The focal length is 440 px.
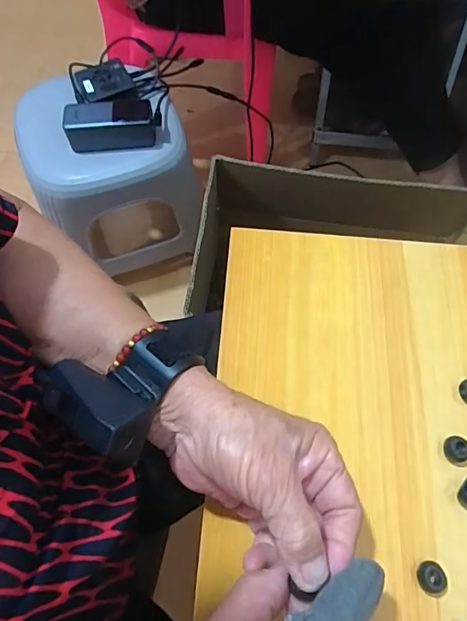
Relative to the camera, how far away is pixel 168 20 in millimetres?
768

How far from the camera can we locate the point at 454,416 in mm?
343

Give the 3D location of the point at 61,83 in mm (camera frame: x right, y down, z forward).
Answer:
(-284, -376, 724)

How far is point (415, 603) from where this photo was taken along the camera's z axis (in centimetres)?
29.3

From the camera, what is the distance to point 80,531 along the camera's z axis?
0.312m

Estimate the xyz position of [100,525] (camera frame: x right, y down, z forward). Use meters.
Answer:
(-0.098, 0.157, 0.332)

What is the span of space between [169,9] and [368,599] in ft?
2.830

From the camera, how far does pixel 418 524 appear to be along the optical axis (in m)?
0.312

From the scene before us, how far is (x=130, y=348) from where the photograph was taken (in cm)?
28.0

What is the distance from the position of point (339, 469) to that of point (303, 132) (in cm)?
101.5

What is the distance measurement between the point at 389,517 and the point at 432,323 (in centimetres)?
15.4

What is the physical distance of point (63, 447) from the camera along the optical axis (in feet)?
1.095

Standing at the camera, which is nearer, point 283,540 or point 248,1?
point 283,540

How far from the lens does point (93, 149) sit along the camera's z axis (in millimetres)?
693

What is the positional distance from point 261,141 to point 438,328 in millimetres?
800

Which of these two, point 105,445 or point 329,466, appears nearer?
point 105,445

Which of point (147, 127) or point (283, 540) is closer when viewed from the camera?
point (283, 540)

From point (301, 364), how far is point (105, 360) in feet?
0.503

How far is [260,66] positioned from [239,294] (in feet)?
2.121

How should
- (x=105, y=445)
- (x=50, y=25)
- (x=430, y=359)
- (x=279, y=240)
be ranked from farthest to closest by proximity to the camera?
(x=50, y=25), (x=279, y=240), (x=430, y=359), (x=105, y=445)

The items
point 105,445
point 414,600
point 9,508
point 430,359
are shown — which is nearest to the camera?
point 105,445

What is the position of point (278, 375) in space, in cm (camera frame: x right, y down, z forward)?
(3.6, 5.1, 35.3)

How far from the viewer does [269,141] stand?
1.027m
